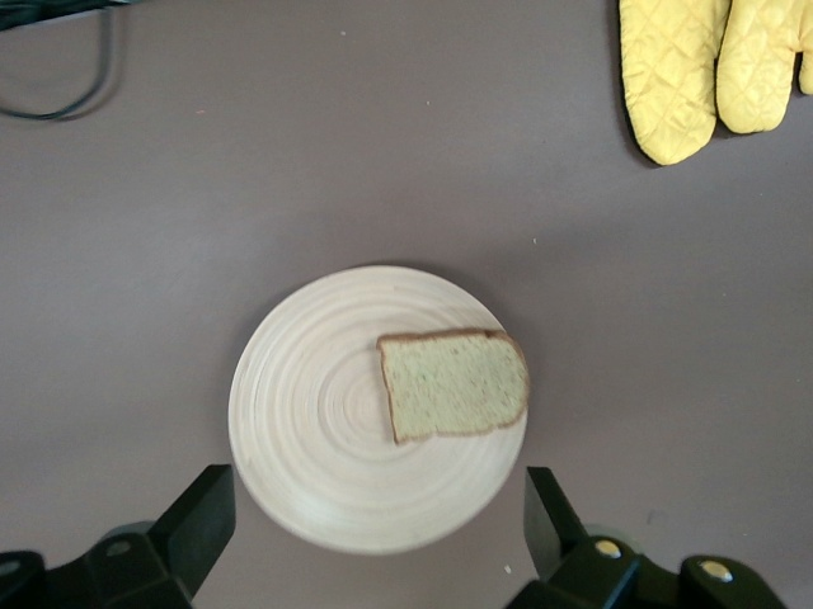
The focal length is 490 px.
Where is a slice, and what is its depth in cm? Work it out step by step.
Location: (455, 381)
Edge pixels: (388, 390), (528, 373)
Size in the image = √((528 − 388)² + (390 − 373)²) = 141 px
True size ≈ 14.1 cm
Depth = focal length × true size ÷ size in the image = 490 × 14.1 ÷ 141 = 49.0 cm
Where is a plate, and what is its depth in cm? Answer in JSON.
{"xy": [320, 462], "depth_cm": 52.2}
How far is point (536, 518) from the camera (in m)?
0.136
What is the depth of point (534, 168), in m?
0.515
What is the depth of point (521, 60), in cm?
49.4
